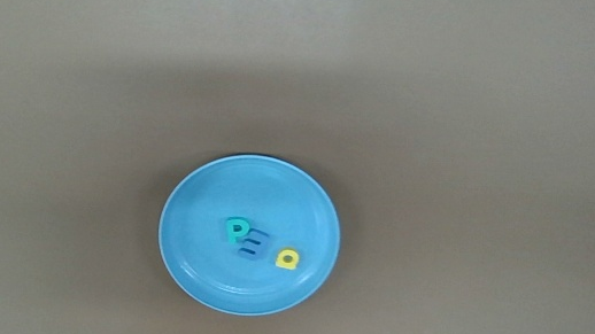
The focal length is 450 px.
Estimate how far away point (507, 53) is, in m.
0.430
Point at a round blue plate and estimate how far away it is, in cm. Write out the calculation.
Pixel: (248, 231)
Edges: (159, 235), (339, 235)
Span in the image = 339 - 159 = 180 px
True span: about 19.8 cm
Distance = focal length * true span / span in the image = 450 * 19.8 / 180 = 49.5 cm
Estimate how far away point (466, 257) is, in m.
0.517
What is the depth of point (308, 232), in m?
0.503
